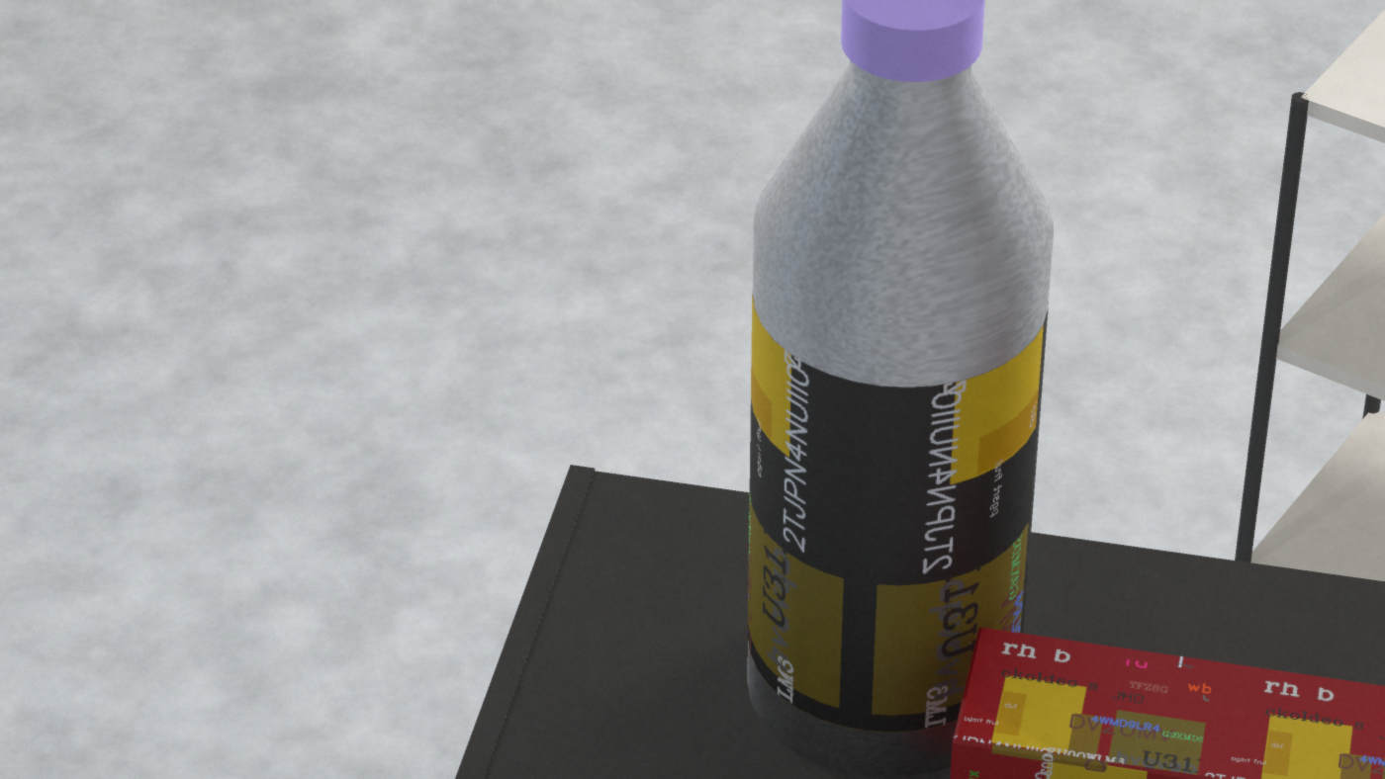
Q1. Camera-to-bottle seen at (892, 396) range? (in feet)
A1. 2.7 ft.

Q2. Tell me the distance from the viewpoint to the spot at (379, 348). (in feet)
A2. 10.5 ft.

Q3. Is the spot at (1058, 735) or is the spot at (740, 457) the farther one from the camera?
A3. The spot at (740, 457).

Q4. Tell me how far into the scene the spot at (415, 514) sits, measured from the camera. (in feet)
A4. 9.9 ft.

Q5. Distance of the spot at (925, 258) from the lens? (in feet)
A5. 2.6 ft.

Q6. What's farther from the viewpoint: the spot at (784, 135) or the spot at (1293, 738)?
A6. The spot at (784, 135).

